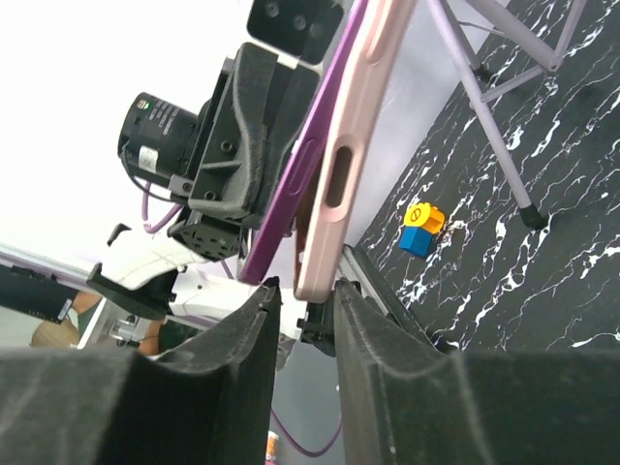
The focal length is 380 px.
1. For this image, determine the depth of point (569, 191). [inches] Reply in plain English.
Point (569, 191) has a depth from the camera of 16.7 inches.
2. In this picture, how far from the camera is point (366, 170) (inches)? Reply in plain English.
Seen from the camera, point (366, 170) lies at a depth of 32.1 inches.
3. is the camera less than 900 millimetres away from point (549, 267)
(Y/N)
Y
